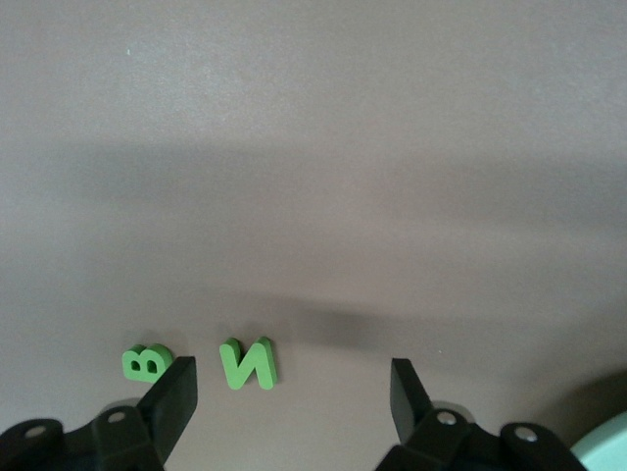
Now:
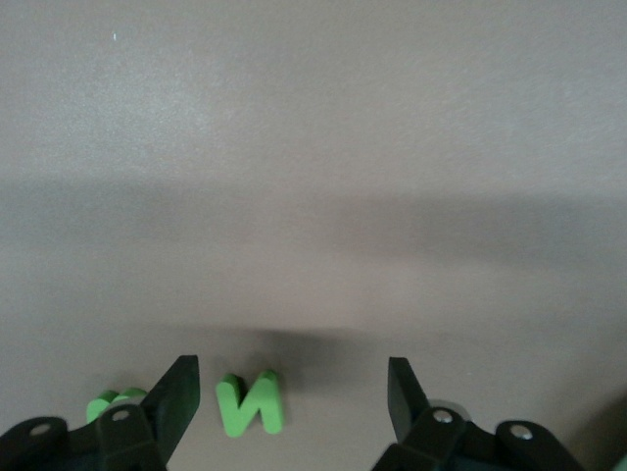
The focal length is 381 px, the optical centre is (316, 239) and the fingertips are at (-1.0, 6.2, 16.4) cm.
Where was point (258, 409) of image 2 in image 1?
[254, 368]
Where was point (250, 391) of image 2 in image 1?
[247, 353]
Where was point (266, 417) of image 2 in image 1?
[261, 375]
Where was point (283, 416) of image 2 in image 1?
[275, 375]
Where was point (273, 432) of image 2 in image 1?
[267, 388]
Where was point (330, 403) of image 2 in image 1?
[316, 367]
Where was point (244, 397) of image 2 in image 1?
[242, 358]
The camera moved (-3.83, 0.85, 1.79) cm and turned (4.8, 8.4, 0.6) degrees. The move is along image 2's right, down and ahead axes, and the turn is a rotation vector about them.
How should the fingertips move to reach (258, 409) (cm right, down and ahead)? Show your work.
Same point in image 1: (254, 368)
Lens distortion: small
Corrected for the turn = (254, 368) rotated by (-4.8, -8.4, -0.6) degrees = (193, 411)
Disparity in x = 193 − 258 = -65 px
Pixels from centre = 193 − 316 = -123 px
Depth = (focal length × move right − pixels from centre × move ahead) / disparity = (381 × (-3.83) − (-123) × 1.79) / (-65) = (-1459.23 − (-220.17)) / (-65) = -1239.06 / (-65) = 19.1 cm
Right of the camera = (x − centre x) × depth / focal length = (258 − 316) × 19.1 / 381 = -2.9 cm
Down from the camera = (y − centre y) × depth / focal length = (409 − 239) × 19.1 / 381 = 8.5 cm
Offset = (right, down, depth) − fingertips = (-2.9, 8.5, 19.1) − (-1.0, 6.2, 16.4) = (-1.9, 2.3, 2.7) cm
Between the fingers? no
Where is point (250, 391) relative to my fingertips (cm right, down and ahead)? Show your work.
Same point in image 1: (247, 353)
Lens distortion: small
Corrected for the turn = (247, 353) rotated by (-4.8, -8.4, -0.6) degrees = (186, 395)
Disparity in x = 186 − 250 = -64 px
Pixels from centre = 186 − 316 = -130 px
Depth = (focal length × move right − pixels from centre × move ahead) / disparity = (381 × (-3.83) − (-130) × 1.79) / (-64) = (-1459.23 − (-232.7)) / (-64) = -1226.53 / (-64) = 19.2 cm
Right of the camera = (x − centre x) × depth / focal length = (250 − 316) × 19.2 / 381 = -3.3 cm
Down from the camera = (y − centre y) × depth / focal length = (391 − 239) × 19.2 / 381 = 7.7 cm
Offset = (right, down, depth) − fingertips = (-3.3, 7.7, 19.2) − (-1.0, 6.2, 16.4) = (-2.3, 1.5, 2.8) cm
Between the fingers? no
